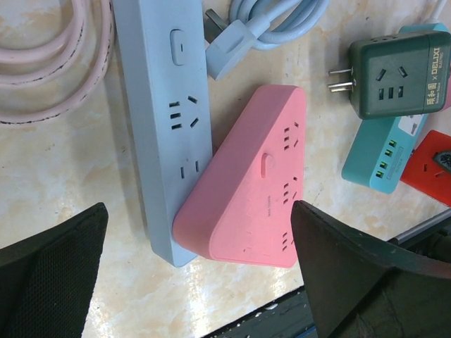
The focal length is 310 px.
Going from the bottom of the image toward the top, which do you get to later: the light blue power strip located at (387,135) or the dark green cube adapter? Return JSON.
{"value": "the dark green cube adapter"}
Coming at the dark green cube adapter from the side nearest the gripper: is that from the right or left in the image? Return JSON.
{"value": "left"}
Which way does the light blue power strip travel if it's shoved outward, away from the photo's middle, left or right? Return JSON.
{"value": "right"}
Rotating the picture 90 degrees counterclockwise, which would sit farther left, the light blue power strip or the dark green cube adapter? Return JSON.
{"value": "the dark green cube adapter"}
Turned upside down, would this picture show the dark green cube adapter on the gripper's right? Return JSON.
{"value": "no"}
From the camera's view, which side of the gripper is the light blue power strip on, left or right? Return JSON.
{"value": "right"}
